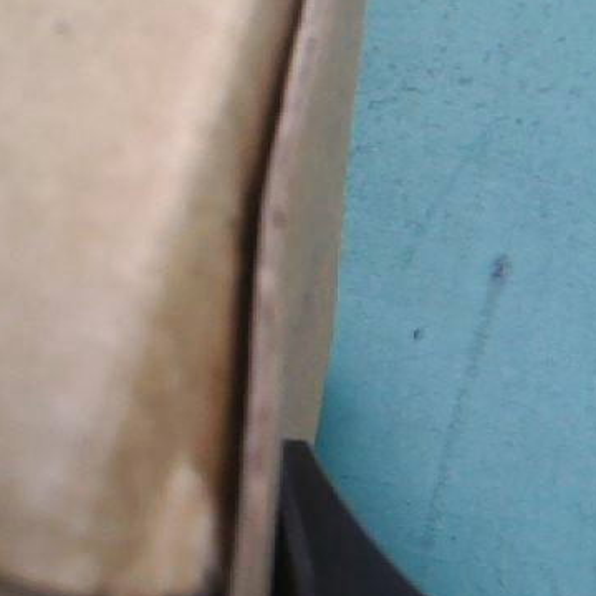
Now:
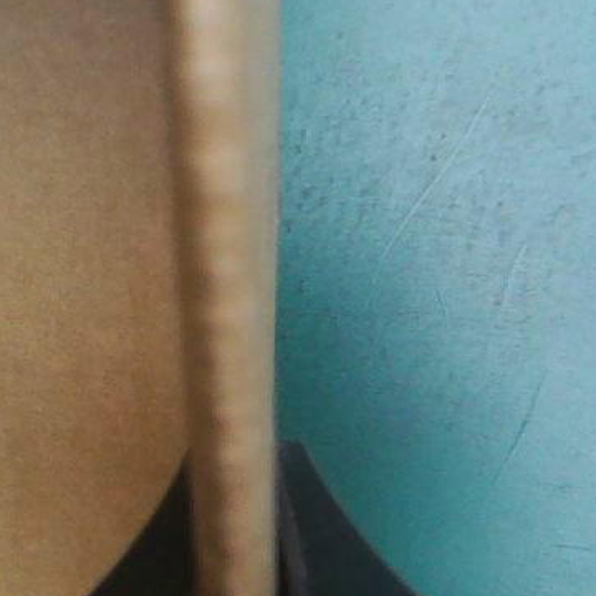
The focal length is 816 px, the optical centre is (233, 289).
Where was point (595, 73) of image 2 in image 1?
[392, 26]
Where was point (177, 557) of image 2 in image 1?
on the gripper
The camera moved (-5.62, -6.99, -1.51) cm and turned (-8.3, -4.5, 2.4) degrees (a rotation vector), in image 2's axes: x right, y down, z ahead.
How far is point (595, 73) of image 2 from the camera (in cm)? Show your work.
Match in image 1: (392, 26)
Lens distortion: small
With the camera's turn undone = (392, 26) rotated by (8.3, 4.5, -2.4) degrees = (457, -127)
Shift in y = -127 - 73 = -200 px
Pixels from centre = -127 - 289 = -416 px
Depth = (focal length · move down - pixels from centre · move ahead) / shift = (816 · (-6.99) - (-416) · (-1.51)) / (-200) = (-5703.84 - 628.16) / (-200) = -6332 / (-200) = 31.7 cm
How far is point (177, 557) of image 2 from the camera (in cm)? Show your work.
Match in image 1: it moves with the camera, so can't triangulate
Estimated depth ≈ 8.7 cm
